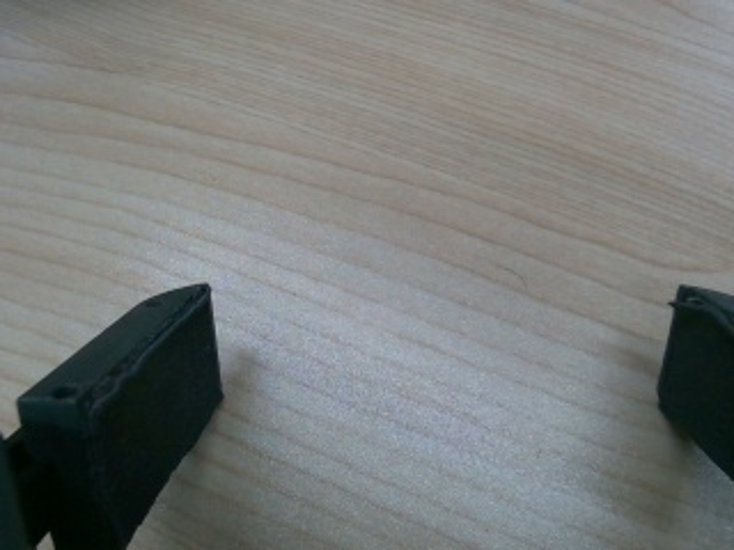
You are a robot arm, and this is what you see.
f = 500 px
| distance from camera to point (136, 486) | 6.4cm |
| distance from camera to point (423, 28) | 14.7cm |
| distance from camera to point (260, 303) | 10.9cm |
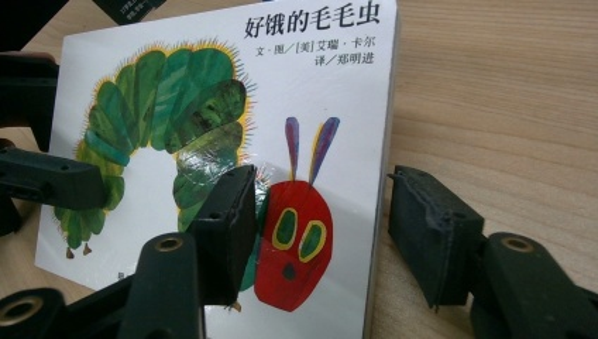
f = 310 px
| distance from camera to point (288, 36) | 9.8cm |
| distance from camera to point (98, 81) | 15.6cm |
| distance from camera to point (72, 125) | 16.3cm |
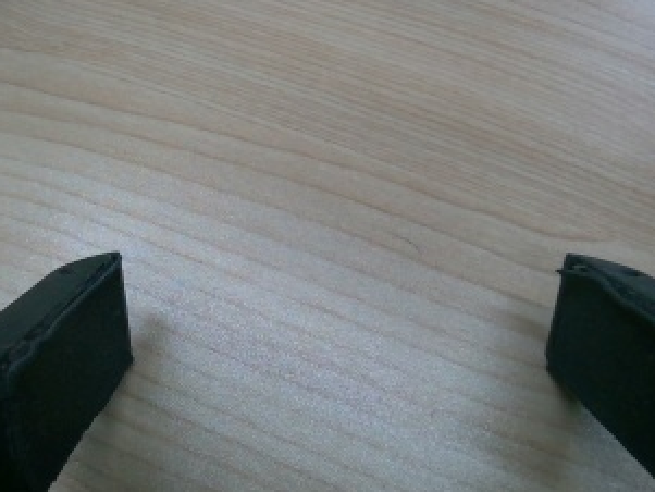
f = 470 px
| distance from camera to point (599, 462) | 9.3cm |
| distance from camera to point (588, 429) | 9.6cm |
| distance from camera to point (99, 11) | 14.3cm |
